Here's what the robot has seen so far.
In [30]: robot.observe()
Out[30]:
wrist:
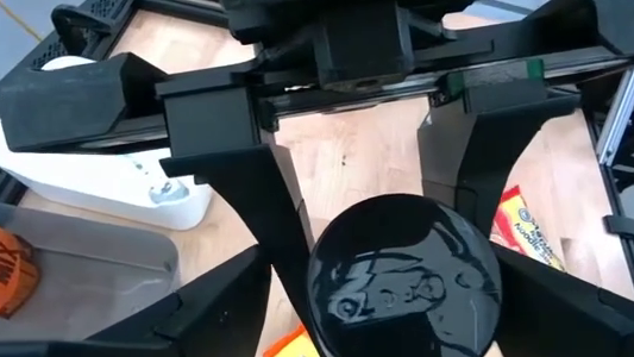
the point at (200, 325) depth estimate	6.5 centimetres
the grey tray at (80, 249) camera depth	38.2 centimetres
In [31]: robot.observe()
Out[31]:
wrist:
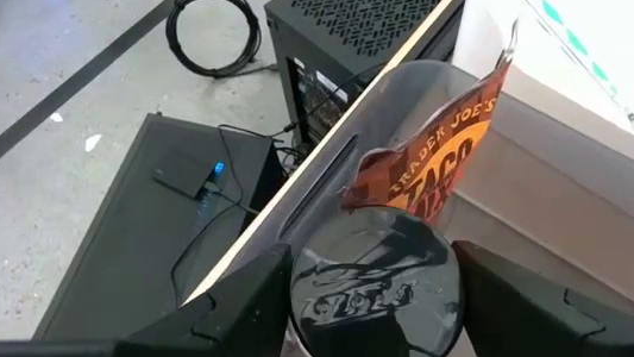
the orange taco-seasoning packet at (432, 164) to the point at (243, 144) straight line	54.6 centimetres
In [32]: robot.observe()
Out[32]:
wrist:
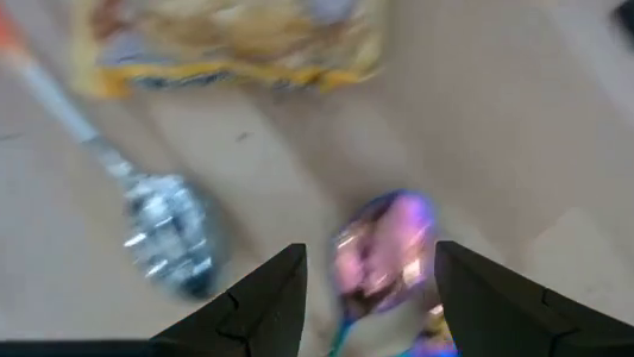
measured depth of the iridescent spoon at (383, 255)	16.3 centimetres
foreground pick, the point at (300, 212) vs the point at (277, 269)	The point at (277, 269)
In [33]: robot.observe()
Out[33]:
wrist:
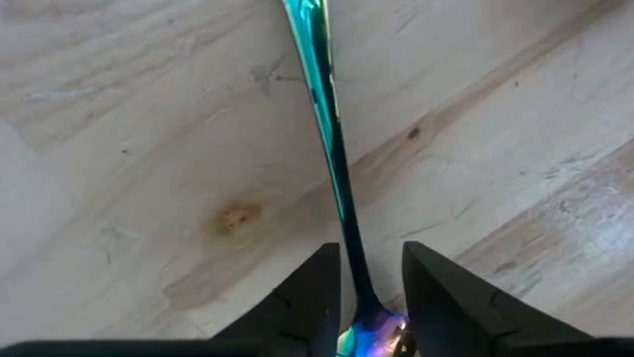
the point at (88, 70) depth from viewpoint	9.3 centimetres
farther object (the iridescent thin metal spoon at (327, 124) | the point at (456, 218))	The point at (456, 218)
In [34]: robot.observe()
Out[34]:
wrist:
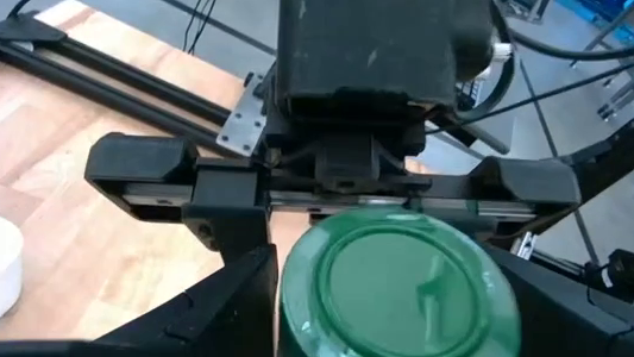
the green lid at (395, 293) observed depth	7.0 centimetres
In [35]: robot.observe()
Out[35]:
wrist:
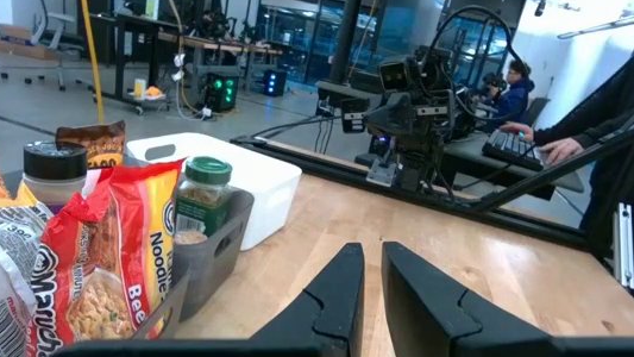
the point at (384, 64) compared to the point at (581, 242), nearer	The point at (384, 64)
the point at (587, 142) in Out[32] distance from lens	17.8 centimetres
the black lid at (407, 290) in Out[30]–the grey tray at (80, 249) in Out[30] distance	39.0 centimetres
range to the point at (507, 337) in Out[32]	6.8 centimetres
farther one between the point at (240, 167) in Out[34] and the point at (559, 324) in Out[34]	The point at (240, 167) in Out[34]
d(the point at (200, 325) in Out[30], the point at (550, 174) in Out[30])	58.9 centimetres
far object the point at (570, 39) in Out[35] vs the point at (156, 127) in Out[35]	The point at (570, 39) in Out[35]
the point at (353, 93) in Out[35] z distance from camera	115.6 centimetres
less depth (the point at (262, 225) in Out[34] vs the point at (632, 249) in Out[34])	The point at (262, 225) in Out[34]
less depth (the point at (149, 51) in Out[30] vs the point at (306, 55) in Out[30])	The point at (306, 55) in Out[30]
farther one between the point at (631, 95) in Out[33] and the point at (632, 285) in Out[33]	The point at (632, 285) in Out[33]
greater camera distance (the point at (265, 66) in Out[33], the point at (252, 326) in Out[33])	The point at (265, 66) in Out[33]
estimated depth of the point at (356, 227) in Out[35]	58.1 centimetres
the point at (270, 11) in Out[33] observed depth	9.6 centimetres
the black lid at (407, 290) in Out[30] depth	8.7 centimetres
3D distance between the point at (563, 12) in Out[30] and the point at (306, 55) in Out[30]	7.3 centimetres
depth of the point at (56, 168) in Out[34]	43.1 centimetres
